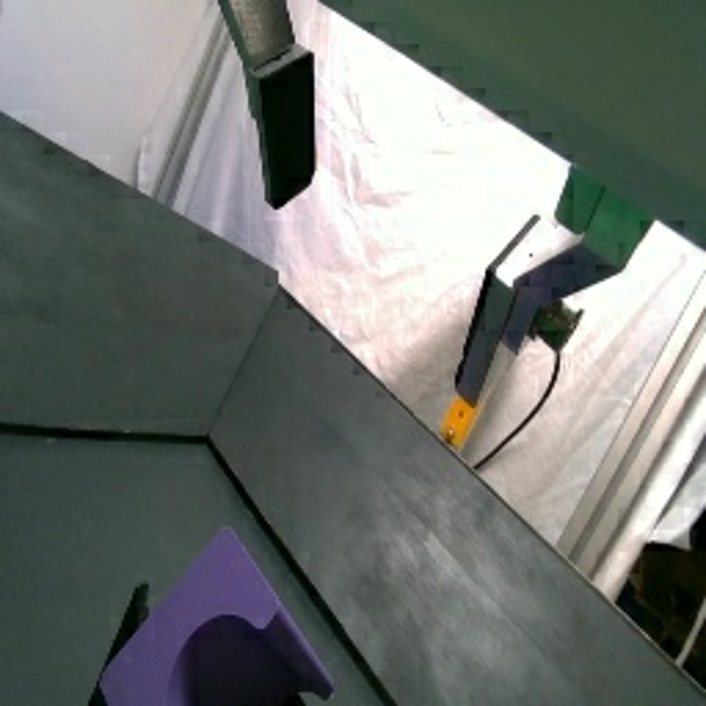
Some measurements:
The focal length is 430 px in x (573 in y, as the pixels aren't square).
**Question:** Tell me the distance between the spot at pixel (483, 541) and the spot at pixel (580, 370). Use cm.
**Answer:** About 21.9 cm.

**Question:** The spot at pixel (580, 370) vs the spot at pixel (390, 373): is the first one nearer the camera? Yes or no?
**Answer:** Yes.

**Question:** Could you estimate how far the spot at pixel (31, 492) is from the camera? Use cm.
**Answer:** Depth: 32.3 cm.

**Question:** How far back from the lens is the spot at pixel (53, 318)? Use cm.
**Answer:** 38.6 cm from the camera.

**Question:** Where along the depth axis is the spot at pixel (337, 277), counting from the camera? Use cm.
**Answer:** Around 73.1 cm.

